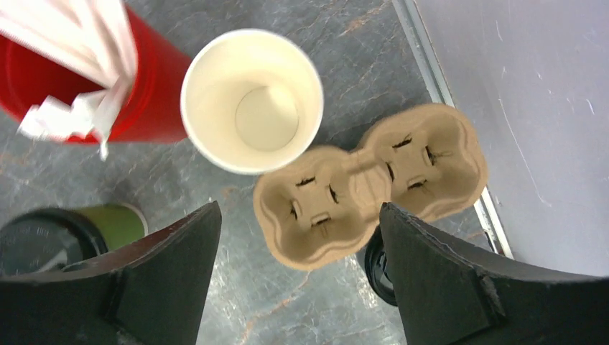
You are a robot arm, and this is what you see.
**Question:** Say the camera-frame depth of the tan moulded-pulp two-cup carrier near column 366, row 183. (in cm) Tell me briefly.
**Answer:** 28.4 centimetres, roughly.

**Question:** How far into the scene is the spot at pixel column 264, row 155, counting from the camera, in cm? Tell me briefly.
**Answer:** That's 26.6 centimetres.

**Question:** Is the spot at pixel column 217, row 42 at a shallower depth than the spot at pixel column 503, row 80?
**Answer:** Yes

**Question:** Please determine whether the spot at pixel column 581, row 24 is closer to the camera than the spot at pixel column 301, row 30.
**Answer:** Yes

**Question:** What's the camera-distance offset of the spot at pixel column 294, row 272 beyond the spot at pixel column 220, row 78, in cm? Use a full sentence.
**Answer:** The spot at pixel column 294, row 272 sits 15.0 centimetres further back.

